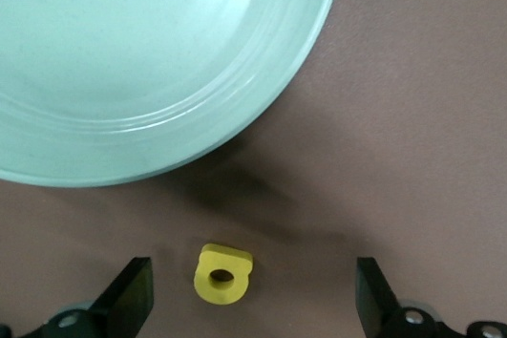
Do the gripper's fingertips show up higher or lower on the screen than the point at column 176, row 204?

lower

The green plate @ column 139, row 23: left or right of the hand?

left

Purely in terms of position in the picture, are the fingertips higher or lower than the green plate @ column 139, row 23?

lower

